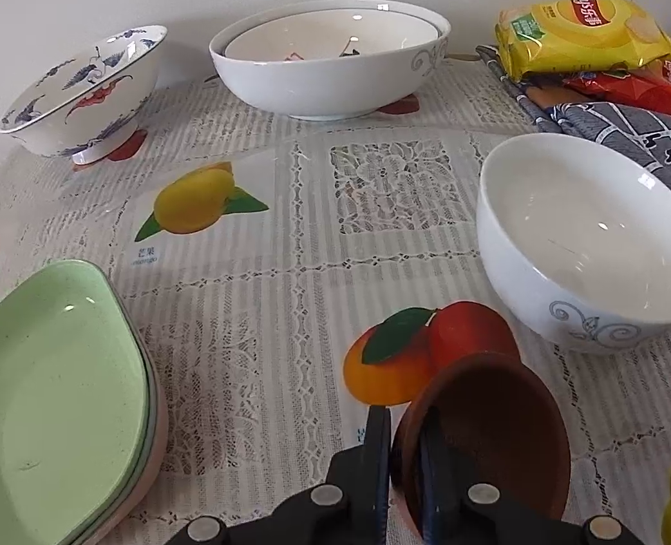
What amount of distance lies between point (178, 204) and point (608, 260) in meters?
0.264

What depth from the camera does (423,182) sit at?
247mm

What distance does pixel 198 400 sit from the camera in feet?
0.556

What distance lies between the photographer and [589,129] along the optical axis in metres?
0.218

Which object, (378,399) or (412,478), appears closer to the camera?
(412,478)

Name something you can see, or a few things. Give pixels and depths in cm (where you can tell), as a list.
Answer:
- large white bowl (330, 57)
- small brown clay bowl (498, 437): 11.7 cm
- blue-and-red patterned bowl (85, 89)

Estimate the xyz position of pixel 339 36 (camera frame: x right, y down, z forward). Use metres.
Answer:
(-0.005, -0.240, 0.352)

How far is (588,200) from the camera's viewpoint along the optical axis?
186 mm

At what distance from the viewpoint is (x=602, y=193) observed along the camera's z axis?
181 mm

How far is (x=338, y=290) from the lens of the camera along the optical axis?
20.0 cm

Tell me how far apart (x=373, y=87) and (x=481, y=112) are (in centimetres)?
11.2

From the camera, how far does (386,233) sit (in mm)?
220

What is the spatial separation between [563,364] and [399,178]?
151 mm

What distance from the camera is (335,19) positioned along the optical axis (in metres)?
0.345

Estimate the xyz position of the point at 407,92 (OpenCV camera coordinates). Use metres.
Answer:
(0.049, -0.135, 0.270)

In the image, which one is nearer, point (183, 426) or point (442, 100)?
point (183, 426)

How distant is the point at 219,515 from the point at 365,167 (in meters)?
0.213

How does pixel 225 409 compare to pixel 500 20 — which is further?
pixel 500 20
